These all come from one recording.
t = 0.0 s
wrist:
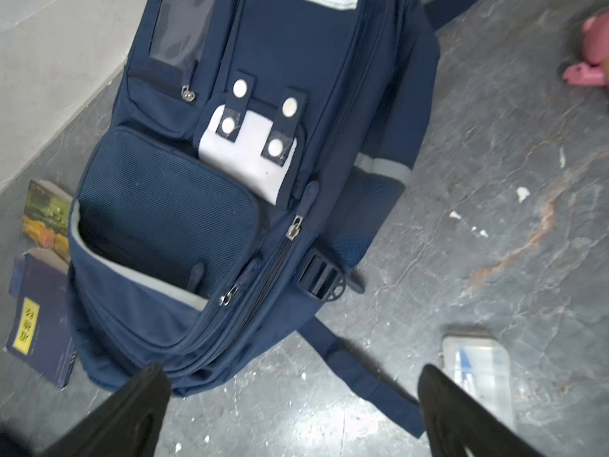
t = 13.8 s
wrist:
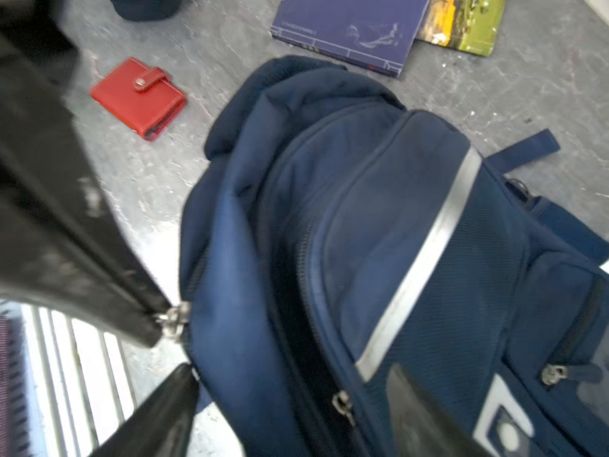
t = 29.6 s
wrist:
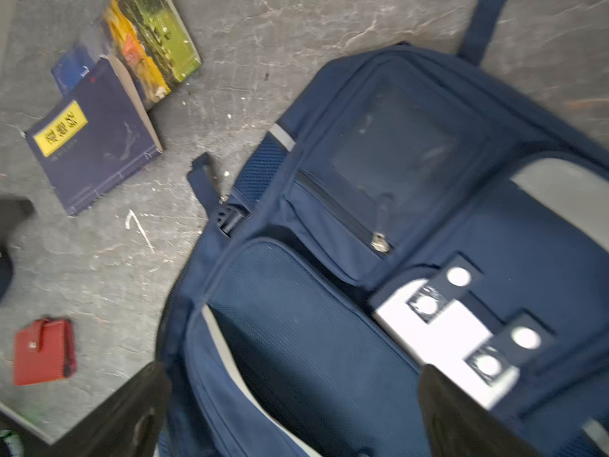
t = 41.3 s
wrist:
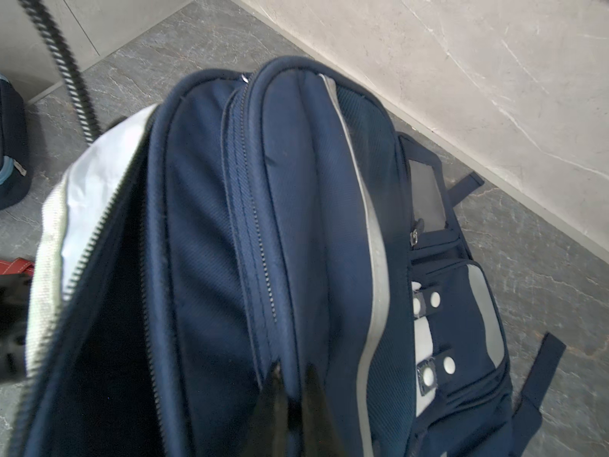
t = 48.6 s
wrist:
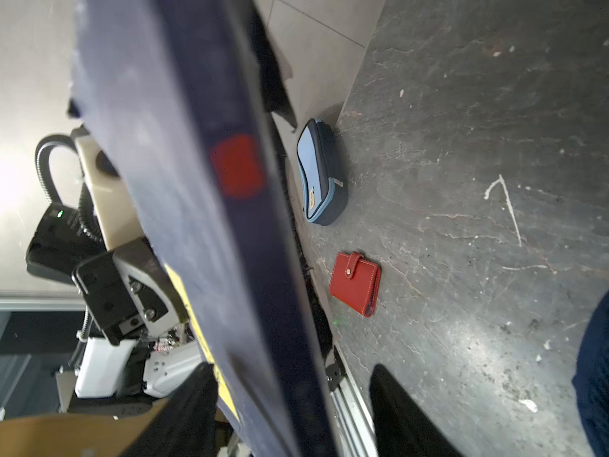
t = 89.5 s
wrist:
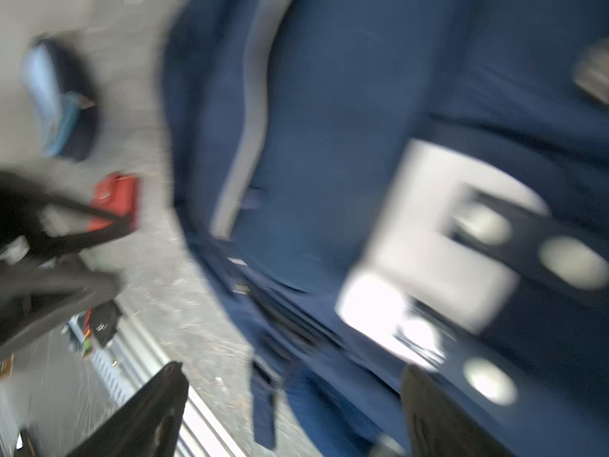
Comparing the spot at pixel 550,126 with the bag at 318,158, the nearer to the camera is the spot at pixel 550,126.
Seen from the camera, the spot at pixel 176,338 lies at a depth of 12 inches.
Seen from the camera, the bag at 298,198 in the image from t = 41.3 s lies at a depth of 4 inches.
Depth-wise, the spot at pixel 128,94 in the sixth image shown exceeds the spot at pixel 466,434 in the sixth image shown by 12 inches.
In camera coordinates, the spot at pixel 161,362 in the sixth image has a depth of 13 inches.
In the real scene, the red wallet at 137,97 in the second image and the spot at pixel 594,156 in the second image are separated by 22 inches, point to point.
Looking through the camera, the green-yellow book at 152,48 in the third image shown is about 13 inches away.
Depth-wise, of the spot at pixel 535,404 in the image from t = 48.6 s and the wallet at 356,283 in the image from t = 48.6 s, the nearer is the spot at pixel 535,404 in the image from t = 48.6 s.
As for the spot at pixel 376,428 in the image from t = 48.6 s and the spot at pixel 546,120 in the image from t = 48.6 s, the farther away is the spot at pixel 546,120 in the image from t = 48.6 s.
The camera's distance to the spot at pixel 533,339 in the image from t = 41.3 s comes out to 14 inches.
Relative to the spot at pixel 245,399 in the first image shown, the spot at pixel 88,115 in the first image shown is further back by 5 inches.
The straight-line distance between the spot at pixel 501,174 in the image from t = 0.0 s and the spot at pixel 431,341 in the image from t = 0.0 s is 6 inches.
